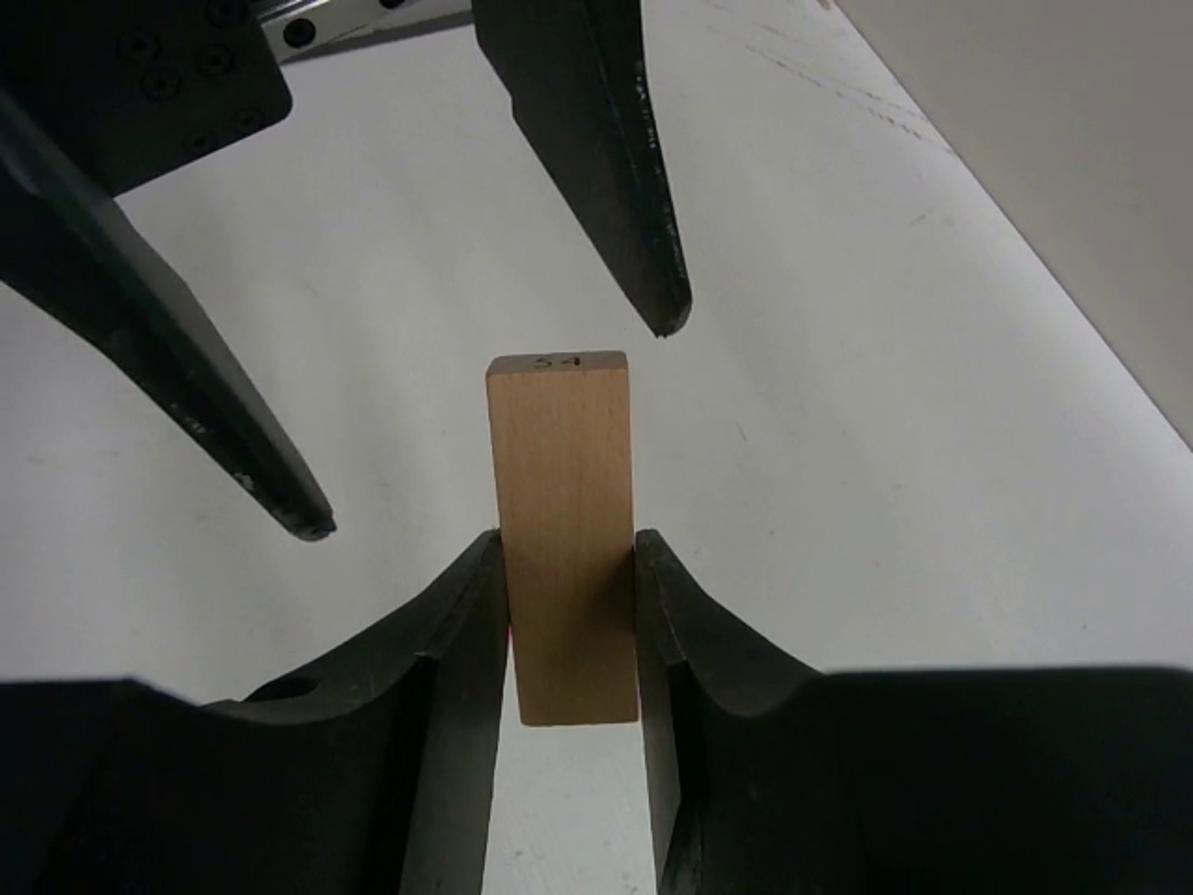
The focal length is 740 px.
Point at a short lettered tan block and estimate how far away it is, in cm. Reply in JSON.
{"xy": [556, 405], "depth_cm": 12.9}
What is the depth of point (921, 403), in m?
0.466
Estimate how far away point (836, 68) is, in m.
0.587
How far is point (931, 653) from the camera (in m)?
0.402
